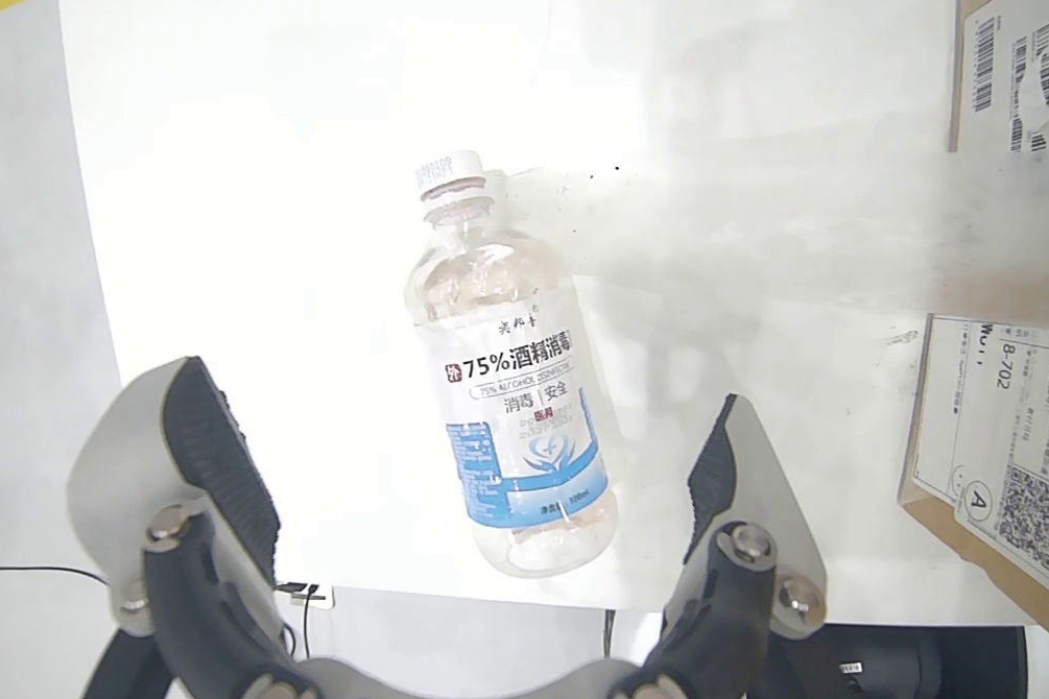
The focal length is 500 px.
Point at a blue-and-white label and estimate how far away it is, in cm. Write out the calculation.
Location: (513, 376)
Edge pixels: (496, 307), (552, 521)
Size in pixels = sqrt((552 - 496)^2 + (521 - 307)^2) = 221 px
Physical size: about 8.9 cm
Distance = focal length * physical size / size in pixels = 500 * 8.9 / 221 = 20.1 cm
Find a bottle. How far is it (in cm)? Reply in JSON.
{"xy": [494, 307], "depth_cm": 18.5}
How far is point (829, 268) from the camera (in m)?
0.216
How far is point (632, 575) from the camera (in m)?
0.267
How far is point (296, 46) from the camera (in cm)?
24.3
